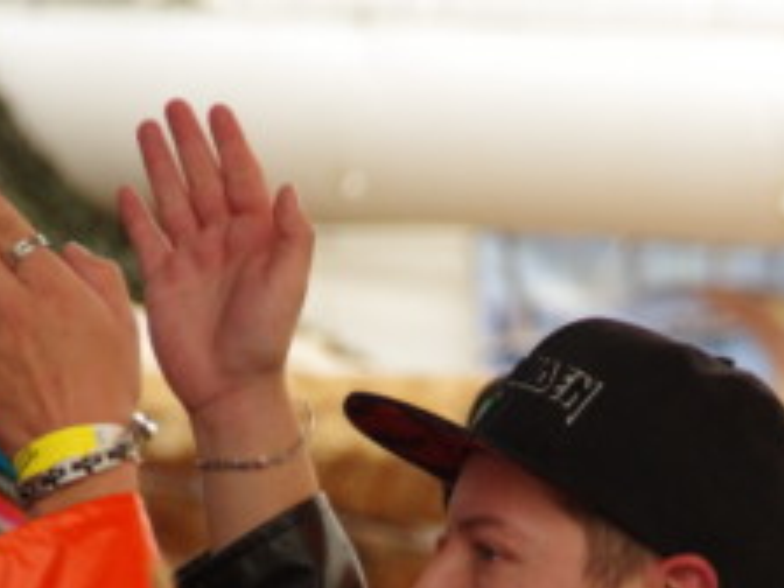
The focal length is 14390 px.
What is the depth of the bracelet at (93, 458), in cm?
822.0
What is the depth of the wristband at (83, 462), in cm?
822.0
